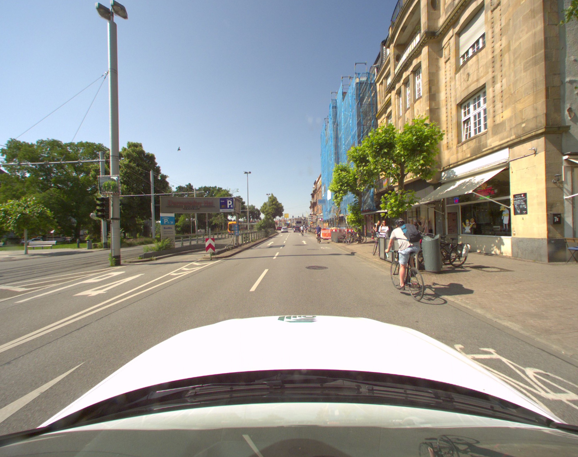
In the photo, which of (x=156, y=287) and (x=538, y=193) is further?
(x=538, y=193)

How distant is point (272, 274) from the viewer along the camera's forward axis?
7.67m

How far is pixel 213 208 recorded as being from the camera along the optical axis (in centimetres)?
1838

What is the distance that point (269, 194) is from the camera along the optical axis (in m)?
77.7

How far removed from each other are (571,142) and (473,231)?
5782 millimetres

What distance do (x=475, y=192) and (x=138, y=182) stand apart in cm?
3835

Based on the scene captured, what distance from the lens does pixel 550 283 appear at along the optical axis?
5.10 meters

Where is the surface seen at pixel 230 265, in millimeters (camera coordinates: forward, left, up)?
(10089, 2513, -1577)

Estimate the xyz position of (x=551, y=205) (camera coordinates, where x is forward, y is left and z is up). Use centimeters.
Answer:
(747, -856, 74)

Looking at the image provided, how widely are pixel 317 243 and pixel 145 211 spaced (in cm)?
2826

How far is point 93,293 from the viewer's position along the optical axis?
6402 millimetres

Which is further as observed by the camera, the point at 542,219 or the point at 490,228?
the point at 490,228

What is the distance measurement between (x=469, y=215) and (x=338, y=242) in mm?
9329

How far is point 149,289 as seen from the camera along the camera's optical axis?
21.2 ft

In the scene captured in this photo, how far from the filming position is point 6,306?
561cm

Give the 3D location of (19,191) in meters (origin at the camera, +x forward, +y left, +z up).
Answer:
(40.80, 45.76, 6.20)

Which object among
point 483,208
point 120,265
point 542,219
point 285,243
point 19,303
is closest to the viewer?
point 19,303

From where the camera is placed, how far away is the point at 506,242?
9.02 metres

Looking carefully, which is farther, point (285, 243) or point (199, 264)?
point (285, 243)

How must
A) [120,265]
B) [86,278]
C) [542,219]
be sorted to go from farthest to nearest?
[120,265] → [86,278] → [542,219]

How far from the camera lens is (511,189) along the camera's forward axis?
28.3 feet

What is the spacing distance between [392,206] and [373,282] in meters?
6.39

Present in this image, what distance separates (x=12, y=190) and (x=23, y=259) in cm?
3453
